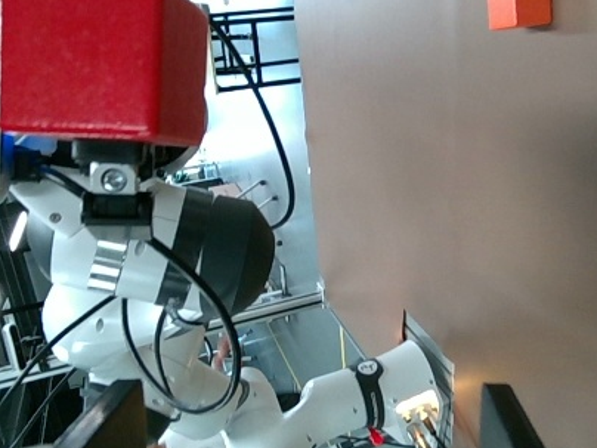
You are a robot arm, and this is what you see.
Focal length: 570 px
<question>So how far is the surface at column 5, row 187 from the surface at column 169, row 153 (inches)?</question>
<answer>Estimated: 3.6 inches.</answer>
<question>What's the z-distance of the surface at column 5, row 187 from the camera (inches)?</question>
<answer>Somewhere near 13.3 inches.</answer>
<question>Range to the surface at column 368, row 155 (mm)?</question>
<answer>It's about 1171 millimetres away.</answer>
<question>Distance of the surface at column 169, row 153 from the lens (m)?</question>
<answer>Its depth is about 0.352 metres.</answer>
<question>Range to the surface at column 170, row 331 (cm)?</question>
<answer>Estimated at 57.3 centimetres.</answer>
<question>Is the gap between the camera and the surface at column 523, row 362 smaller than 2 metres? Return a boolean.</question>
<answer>True</answer>
